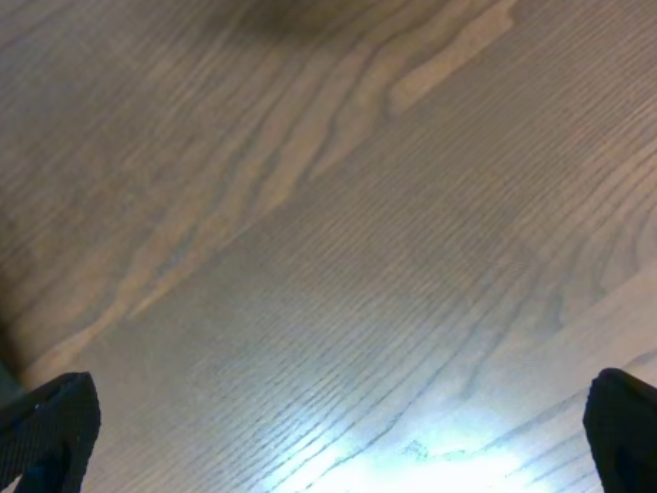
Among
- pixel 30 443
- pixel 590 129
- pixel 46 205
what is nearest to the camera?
pixel 30 443

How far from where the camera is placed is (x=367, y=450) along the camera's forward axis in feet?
1.034

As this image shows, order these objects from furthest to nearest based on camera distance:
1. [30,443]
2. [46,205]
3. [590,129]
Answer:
[46,205] > [590,129] > [30,443]

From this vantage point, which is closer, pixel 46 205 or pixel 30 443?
pixel 30 443

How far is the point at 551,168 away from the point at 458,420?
17.9 cm

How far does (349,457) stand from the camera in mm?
316

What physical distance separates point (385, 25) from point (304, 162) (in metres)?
0.105

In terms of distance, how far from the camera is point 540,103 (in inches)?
11.76

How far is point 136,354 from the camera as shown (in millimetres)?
322

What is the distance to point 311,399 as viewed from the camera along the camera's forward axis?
12.43 inches

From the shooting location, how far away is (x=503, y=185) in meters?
0.302

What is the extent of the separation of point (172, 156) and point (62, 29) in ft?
0.376

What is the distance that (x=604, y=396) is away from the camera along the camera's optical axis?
0.084 metres

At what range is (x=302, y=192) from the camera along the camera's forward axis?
310 mm

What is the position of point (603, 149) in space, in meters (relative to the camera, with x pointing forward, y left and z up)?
(0.297, -0.181, 0.064)

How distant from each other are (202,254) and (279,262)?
0.053m

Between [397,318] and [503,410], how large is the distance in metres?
0.095

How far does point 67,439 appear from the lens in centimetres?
8.5

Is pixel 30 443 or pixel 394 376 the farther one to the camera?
pixel 394 376

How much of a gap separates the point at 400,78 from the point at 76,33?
0.722 feet

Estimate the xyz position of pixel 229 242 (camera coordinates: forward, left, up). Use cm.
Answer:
(31.4, 6.6, 0.2)

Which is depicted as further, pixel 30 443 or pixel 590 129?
pixel 590 129

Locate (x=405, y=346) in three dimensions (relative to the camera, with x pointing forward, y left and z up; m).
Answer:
(0.310, -0.052, -0.067)
